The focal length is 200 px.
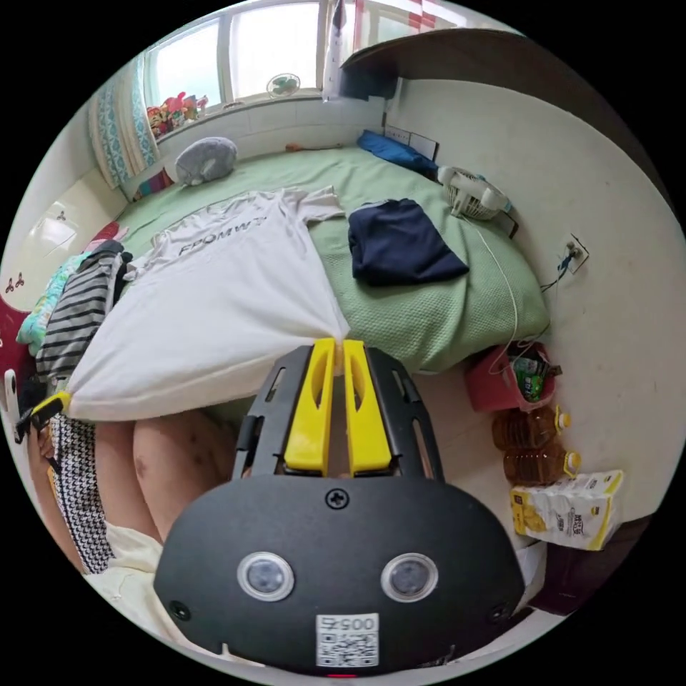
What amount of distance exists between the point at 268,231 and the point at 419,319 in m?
0.395

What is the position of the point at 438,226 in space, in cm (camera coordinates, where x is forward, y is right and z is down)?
(44.4, 24.9, -32.1)

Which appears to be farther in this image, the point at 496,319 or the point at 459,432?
the point at 459,432

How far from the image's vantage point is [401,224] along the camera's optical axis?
413 mm

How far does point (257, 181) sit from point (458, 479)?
4.941 feet

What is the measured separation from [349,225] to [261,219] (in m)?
0.234

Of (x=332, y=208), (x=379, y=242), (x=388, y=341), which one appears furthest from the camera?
(x=332, y=208)

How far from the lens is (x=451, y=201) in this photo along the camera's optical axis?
510mm

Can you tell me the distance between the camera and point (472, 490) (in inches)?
23.14

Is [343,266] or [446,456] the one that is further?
[446,456]

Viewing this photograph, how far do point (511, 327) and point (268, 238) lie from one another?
595 millimetres

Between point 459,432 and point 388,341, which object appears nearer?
point 388,341

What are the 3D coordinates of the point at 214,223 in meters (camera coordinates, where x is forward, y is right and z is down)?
(0.456, -0.396, -0.372)

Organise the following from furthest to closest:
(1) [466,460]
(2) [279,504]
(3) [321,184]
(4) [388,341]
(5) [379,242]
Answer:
(1) [466,460] > (3) [321,184] > (5) [379,242] > (4) [388,341] > (2) [279,504]

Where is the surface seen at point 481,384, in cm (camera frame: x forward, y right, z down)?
(66.2, 53.1, 14.6)

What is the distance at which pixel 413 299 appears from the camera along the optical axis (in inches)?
13.88

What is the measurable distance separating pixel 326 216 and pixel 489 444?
102.5 cm

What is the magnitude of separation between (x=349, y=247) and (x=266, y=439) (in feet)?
1.409

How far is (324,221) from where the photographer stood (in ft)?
1.426

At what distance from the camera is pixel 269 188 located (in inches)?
23.21

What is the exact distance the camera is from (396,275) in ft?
1.136

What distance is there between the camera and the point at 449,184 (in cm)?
45.8

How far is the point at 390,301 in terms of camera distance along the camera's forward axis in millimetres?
352
